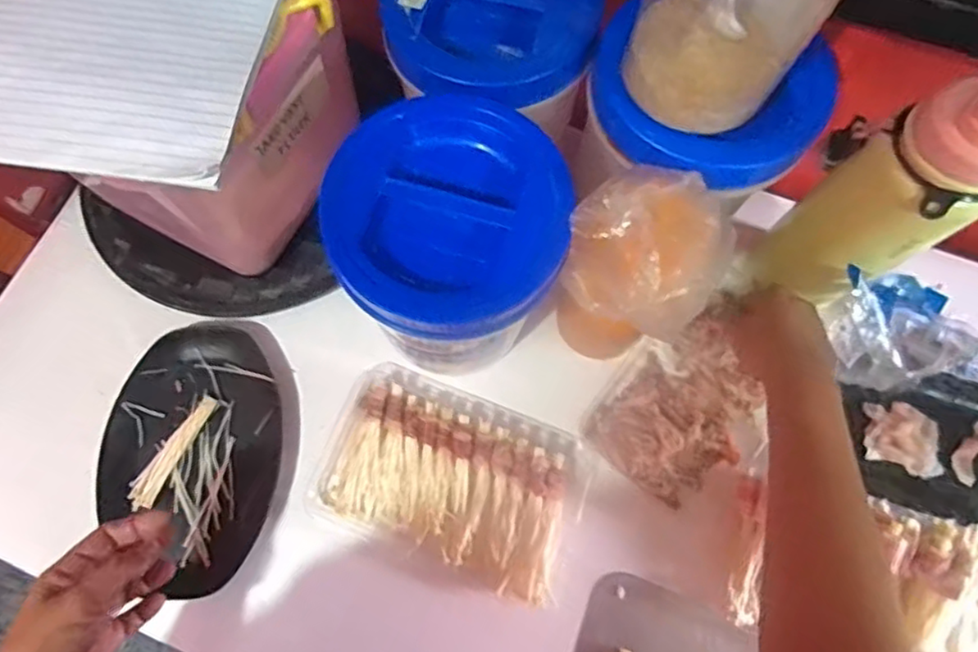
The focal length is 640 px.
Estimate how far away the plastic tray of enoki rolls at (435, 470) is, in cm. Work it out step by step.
Edges: (341, 417), (577, 514)
Physical span ~ 22.4 cm
Span in pixels = sqrt((577 - 341)**2 + (514 - 417)**2) = 255 px
Distance = focal length * physical span / span in pixels = 640 * 22.4 / 255 = 56.2 cm
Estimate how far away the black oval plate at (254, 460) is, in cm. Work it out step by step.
Edges: (201, 321), (199, 598)
Physical span ~ 24.6 cm
Span in pixels = sqrt((201 - 199)**2 + (598 - 321)**2) = 277 px
Distance = focal length * physical span / span in pixels = 640 * 24.6 / 277 = 56.8 cm
